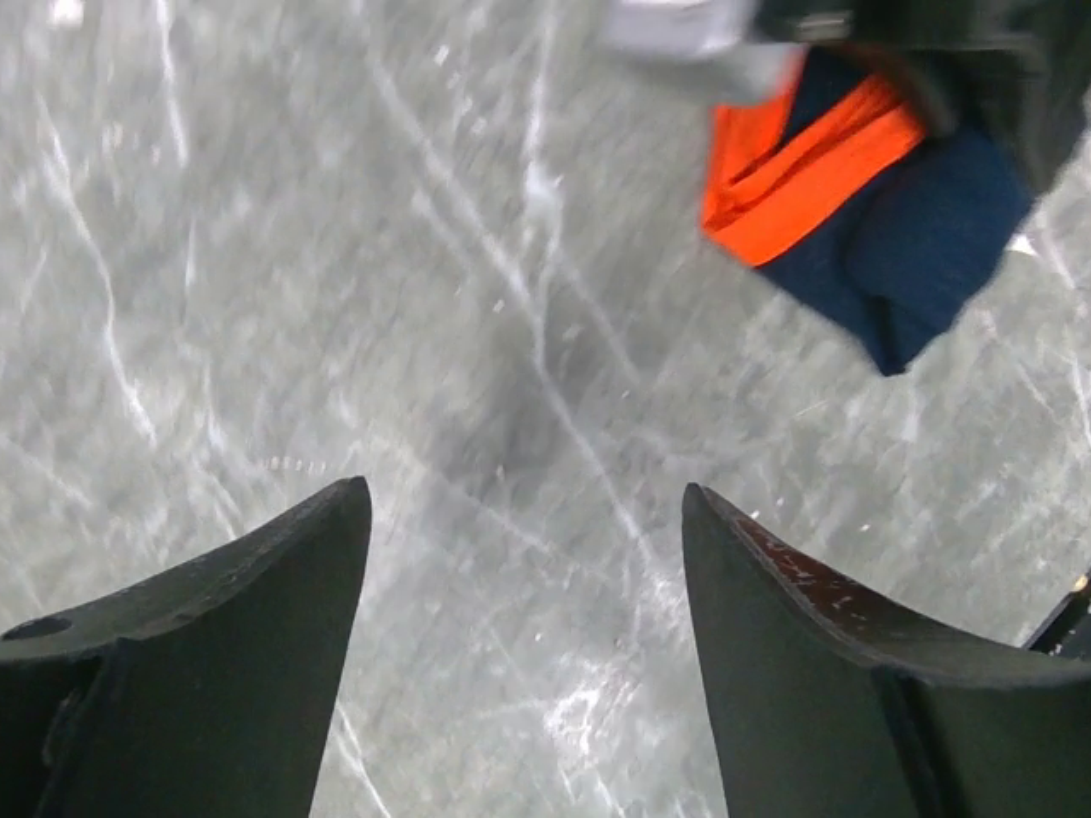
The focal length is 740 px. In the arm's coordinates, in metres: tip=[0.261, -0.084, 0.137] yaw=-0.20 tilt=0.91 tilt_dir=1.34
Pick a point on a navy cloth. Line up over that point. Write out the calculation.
Navy cloth: at (900, 256)
Going straight down, the gripper lands at: (527, 465)
Gap right in the picture ≈ 0.124 m
Gap up in the picture ≈ 0.073 m
Picture right, in the arm's axes = (cos(yaw), sin(yaw)) = (cos(-0.20), sin(-0.20)) = (0.980, -0.199)
Picture up, in the arm's axes = (-sin(yaw), cos(yaw)) = (0.199, 0.980)
Move = gap right * picture right + gap up * picture up = 0.124 * (0.980, -0.199) + 0.073 * (0.199, 0.980) = (0.136, 0.047) m
Target = tip + move = (0.261, -0.084) + (0.136, 0.047) = (0.397, -0.037) m
Length of the move = sqrt(0.136^2 + 0.047^2) = 0.144 m
Lined up before the move (within 0.02 m)? 0.144 >= 0.02, so no
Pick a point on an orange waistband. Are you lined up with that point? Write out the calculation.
Orange waistband: at (776, 188)
Going straight down, the gripper lands at: (527, 465)
Gap right in the picture ≈ 0.087 m
Gap up in the picture ≈ 0.099 m
Picture right, in the arm's axes = (cos(yaw), sin(yaw)) = (cos(-0.20), sin(-0.20)) = (0.980, -0.199)
Picture up, in the arm's axes = (-sin(yaw), cos(yaw)) = (0.199, 0.980)
Move = gap right * picture right + gap up * picture up = 0.087 * (0.980, -0.199) + 0.099 * (0.199, 0.980) = (0.105, 0.080) m
Target = tip + move = (0.261, -0.084) + (0.105, 0.080) = (0.366, -0.004) m
Length of the move = sqrt(0.105^2 + 0.080^2) = 0.132 m
Lined up (within 0.02 m)? 0.132 >= 0.02, so no
